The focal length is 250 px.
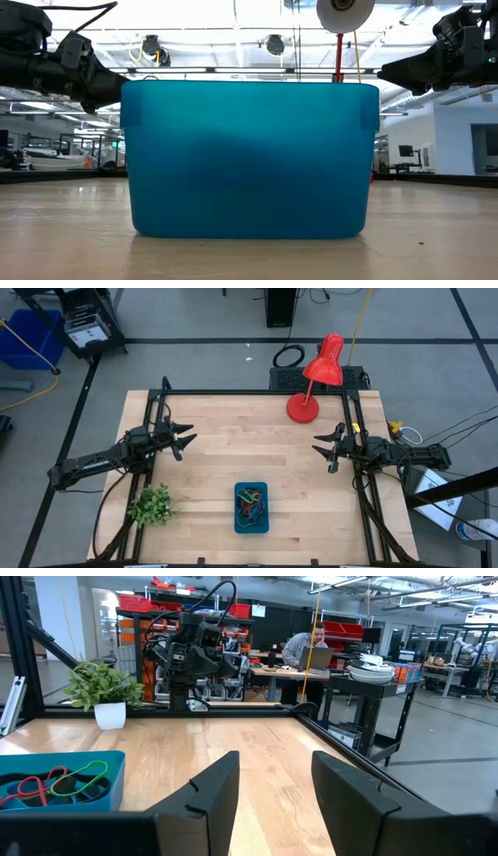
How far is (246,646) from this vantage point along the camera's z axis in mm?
2305

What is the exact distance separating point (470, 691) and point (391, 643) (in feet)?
5.796

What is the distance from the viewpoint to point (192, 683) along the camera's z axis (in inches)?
28.10

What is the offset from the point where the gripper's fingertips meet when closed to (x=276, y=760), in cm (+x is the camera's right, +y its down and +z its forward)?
(4.3, 6.9, 41.4)

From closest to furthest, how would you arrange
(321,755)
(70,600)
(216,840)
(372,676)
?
(216,840) < (321,755) < (372,676) < (70,600)

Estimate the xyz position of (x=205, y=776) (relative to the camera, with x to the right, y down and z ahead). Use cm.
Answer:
(-1.4, 1.8, 7.9)

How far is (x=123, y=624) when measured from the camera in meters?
2.351

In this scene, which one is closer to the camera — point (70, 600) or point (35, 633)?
point (35, 633)

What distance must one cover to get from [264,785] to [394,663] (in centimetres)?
194.5

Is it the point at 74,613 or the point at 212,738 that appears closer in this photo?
the point at 212,738

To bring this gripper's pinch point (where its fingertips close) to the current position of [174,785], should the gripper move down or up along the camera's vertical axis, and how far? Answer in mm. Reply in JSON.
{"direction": "down", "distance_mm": 92}

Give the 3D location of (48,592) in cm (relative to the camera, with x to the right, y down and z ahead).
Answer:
(-322.1, -200.1, 398.9)

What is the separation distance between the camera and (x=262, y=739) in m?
0.622

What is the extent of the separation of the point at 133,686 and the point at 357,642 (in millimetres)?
4800

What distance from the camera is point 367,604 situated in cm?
480.1

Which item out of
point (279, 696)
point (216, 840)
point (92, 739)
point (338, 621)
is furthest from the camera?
point (338, 621)

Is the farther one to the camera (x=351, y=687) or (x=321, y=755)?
(x=351, y=687)

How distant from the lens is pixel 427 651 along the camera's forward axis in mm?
4981

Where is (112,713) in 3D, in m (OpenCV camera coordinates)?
(-0.320, -0.008, 0.586)

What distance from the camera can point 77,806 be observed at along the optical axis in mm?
255

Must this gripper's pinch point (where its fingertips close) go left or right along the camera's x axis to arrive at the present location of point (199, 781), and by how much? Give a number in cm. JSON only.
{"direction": "left", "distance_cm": 2.6}

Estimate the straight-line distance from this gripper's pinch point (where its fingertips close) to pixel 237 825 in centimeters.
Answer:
26.0

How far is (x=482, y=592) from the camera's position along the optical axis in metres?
4.500

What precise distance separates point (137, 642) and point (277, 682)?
1.497m

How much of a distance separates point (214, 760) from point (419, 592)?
5610 mm

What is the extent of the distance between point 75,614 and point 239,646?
3590 mm

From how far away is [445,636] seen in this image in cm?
483.3
